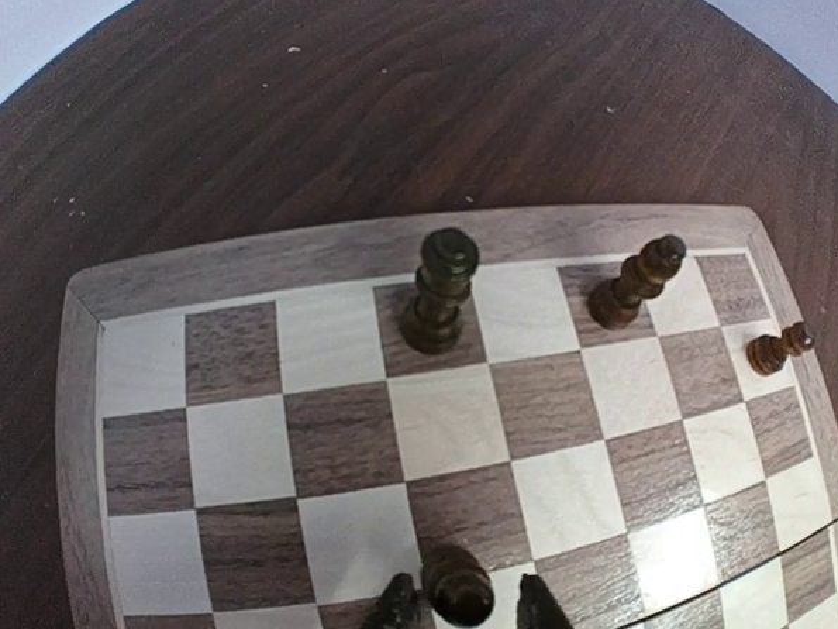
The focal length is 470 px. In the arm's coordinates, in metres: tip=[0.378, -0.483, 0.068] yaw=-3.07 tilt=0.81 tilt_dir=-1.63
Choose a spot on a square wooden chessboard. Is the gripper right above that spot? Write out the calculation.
Square wooden chessboard: at (268, 459)
Where the gripper would land: (468, 595)
Offset right in the image ≈ -0.053 m
Offset up in the image ≈ 0.032 m
Image right, in the arm's axes = (cos(yaw), sin(yaw)) = (cos(-3.07), sin(-3.07)) = (-0.997, -0.072)
Image up, in the arm's axes = (-sin(yaw), cos(yaw)) = (0.072, -0.997)
Move = offset right × image right + offset up × image up = -0.053 × (-0.997, -0.072) + 0.032 × (0.072, -0.997) = (0.055, -0.028) m
Goal = tip + move = (0.378, -0.483) + (0.055, -0.028) = (0.433, -0.511) m
Distance to move = √(0.055² + (-0.028)²) = 0.062 m
Lined up (within 0.02 m)? 0.062 ≥ 0.02, so no
